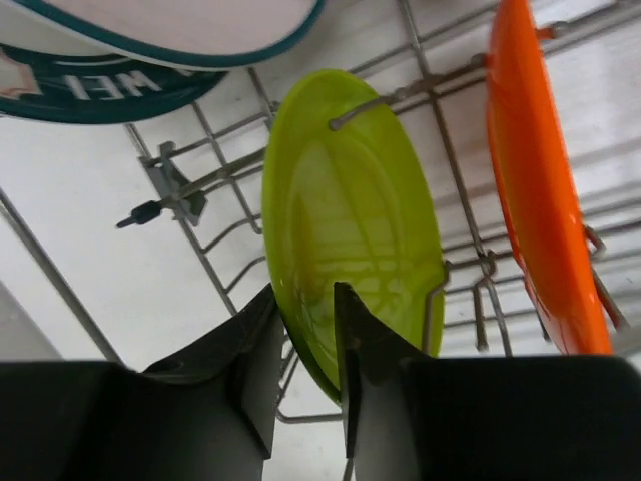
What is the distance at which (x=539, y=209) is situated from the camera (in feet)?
0.305

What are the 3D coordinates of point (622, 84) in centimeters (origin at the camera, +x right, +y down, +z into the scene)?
(15.7, -8.5, 20.4)

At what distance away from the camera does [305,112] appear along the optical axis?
0.499 ft

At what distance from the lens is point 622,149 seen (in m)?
0.218

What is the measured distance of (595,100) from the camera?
210mm

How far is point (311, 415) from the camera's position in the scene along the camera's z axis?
15.42 inches

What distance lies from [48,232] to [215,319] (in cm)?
18.4

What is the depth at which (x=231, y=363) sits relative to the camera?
0.074 meters

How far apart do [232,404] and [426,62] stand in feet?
0.711

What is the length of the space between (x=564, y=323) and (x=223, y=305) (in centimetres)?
29.7

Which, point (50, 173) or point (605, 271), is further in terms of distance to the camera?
point (50, 173)

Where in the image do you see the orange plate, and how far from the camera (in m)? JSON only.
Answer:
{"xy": [541, 200], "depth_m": 0.091}

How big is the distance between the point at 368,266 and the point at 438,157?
98 mm

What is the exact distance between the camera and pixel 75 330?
434mm

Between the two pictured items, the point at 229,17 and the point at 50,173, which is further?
the point at 50,173

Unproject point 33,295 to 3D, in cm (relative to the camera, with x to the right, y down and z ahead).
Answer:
(-31.9, 5.4, 42.6)

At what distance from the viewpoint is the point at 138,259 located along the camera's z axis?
358 mm

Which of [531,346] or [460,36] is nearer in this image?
[460,36]
